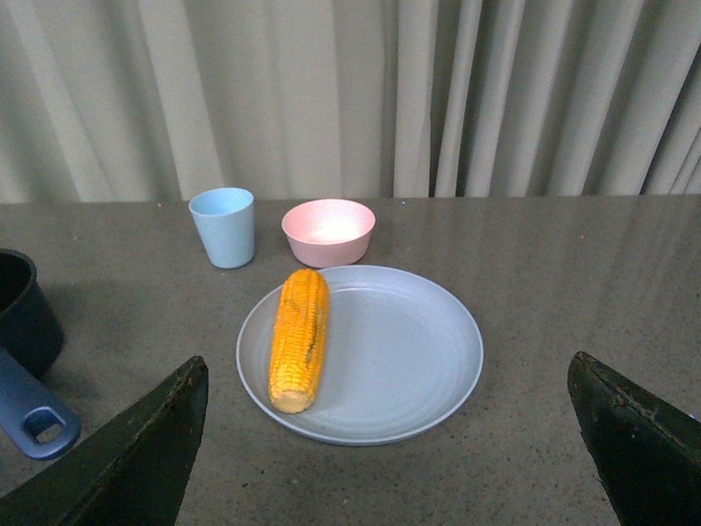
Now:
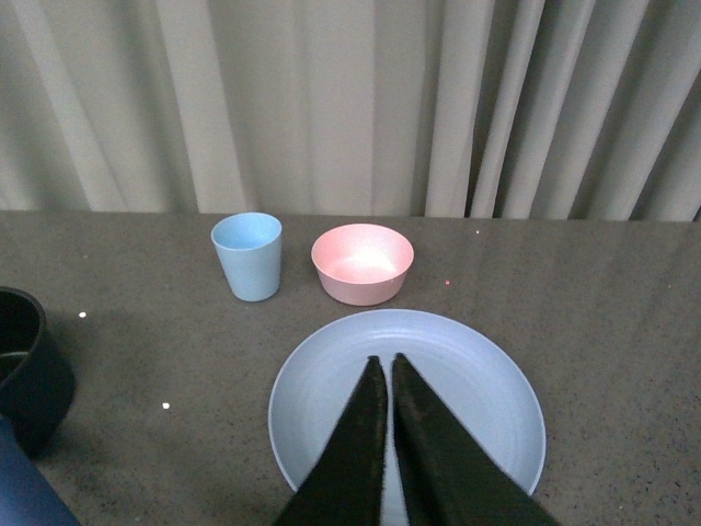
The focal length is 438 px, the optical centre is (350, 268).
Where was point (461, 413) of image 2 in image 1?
[413, 348]
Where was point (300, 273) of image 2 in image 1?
[274, 245]
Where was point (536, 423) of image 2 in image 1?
[476, 348]
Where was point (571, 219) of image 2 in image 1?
[528, 196]
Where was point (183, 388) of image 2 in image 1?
[162, 338]
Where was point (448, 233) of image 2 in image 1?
[413, 211]
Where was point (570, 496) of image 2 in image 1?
[506, 408]
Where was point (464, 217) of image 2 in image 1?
[429, 197]
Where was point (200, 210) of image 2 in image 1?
[183, 198]
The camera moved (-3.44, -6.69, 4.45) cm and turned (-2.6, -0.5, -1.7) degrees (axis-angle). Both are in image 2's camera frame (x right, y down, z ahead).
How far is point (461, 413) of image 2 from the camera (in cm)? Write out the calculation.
Match in image 1: (413, 348)
Lens distortion: small
Corrected for the turn = (413, 348) rotated by (2.6, 0.5, 1.7) degrees = (414, 330)
Parallax in y = 330 - 413 = -83 px
Pixels from centre = 330 - 268 = 62 px
Depth = (focal length * move down - pixels from centre * move ahead) / parallax = (438 * (-6.69) - 62 * 4.45) / (-83) = (-2930.22 - 275.9) / (-83) = -3206.12 / (-83) = 38.6 cm
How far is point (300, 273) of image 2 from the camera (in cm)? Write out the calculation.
Match in image 1: (274, 245)
Lens distortion: small
Corrected for the turn = (274, 245) rotated by (2.6, 0.5, 1.7) degrees = (279, 223)
Parallax in y = 223 - 273 = -50 px
Pixels from centre = 223 - 268 = -45 px
Depth = (focal length * move down - pixels from centre * move ahead) / parallax = (438 * (-6.69) - (-45) * 4.45) / (-50) = (-2930.22 - (-200.25)) / (-50) = -2729.97 / (-50) = 54.6 cm
